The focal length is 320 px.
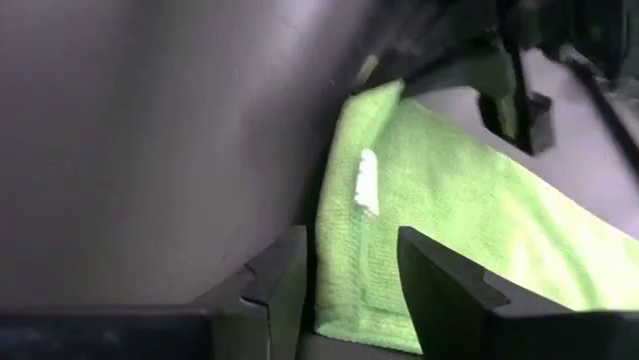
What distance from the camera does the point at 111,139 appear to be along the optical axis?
117mm

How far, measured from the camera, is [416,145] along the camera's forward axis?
0.20 meters

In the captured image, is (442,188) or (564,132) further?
(564,132)

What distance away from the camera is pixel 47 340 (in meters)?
0.04

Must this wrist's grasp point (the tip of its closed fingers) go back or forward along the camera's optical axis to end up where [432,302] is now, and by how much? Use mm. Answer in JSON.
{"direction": "back", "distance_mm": 33}

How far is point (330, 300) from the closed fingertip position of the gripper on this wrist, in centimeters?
2.6

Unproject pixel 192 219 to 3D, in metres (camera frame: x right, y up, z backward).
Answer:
(-0.047, -0.014, -0.118)

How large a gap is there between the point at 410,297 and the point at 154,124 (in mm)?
114

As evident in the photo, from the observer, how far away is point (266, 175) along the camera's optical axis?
14.3cm

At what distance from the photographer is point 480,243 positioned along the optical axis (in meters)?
0.19

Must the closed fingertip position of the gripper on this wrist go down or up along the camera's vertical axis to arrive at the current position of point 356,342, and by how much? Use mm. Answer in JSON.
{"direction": "down", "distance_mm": 44}

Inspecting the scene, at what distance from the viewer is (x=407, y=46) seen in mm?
168

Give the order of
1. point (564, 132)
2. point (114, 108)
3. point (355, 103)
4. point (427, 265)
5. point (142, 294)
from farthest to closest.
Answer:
point (564, 132) → point (355, 103) → point (114, 108) → point (142, 294) → point (427, 265)

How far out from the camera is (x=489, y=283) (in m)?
0.07

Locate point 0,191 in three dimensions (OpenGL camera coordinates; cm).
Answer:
(-9.4, -0.3, -9.4)

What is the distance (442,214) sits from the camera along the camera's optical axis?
0.18 metres

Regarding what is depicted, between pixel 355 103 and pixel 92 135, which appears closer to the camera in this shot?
pixel 92 135

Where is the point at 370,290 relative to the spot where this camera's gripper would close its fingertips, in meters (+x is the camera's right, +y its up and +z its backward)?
(0.010, -0.026, -0.023)

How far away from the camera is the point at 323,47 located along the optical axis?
0.21 metres

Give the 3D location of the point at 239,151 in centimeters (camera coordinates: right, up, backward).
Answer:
(-3.6, 1.3, -14.2)

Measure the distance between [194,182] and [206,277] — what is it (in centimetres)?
3.7

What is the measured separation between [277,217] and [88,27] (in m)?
0.11

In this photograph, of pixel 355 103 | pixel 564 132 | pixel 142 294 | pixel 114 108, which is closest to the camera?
pixel 142 294

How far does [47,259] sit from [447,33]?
0.19m

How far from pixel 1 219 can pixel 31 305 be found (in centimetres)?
2.7

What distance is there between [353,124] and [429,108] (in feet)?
0.32
